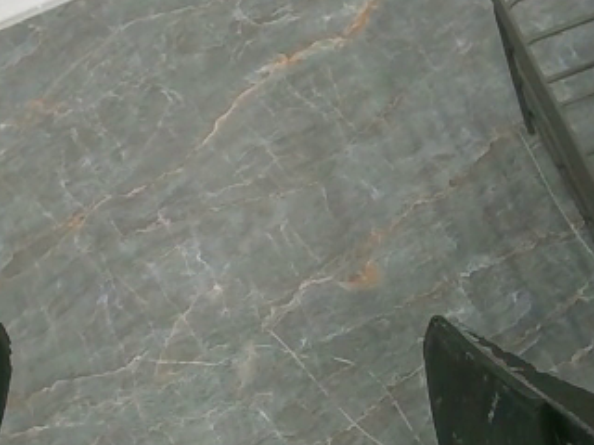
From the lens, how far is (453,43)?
0.43 m

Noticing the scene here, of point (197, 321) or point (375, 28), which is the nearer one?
point (197, 321)

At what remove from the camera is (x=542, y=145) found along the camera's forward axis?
1.307ft

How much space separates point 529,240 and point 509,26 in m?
0.12

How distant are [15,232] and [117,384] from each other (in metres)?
0.13

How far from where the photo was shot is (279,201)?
16.47 inches

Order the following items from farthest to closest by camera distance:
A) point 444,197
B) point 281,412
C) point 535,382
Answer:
point 444,197 → point 281,412 → point 535,382

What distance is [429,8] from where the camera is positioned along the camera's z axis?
1.465ft

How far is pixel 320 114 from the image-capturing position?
0.43 m

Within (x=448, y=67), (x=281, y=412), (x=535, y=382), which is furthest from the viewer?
(x=448, y=67)

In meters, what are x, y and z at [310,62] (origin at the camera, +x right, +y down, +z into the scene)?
(0.008, -0.097, 0.450)

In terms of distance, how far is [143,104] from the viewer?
1.525ft

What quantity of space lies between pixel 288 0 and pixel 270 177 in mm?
124

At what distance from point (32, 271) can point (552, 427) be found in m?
0.39

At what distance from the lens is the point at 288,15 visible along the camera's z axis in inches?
18.38

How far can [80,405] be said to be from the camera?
15.58 inches

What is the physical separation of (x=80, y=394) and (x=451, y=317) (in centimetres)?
20.7

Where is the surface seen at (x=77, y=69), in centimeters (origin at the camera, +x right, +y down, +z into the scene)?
(-15.0, -10.5, 48.9)

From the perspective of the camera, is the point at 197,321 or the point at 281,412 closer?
the point at 281,412

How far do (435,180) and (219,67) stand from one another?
0.513ft

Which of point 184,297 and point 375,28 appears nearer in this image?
point 184,297

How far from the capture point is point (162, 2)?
1.622 feet

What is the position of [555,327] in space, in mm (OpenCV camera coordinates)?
(124, 51, 362)
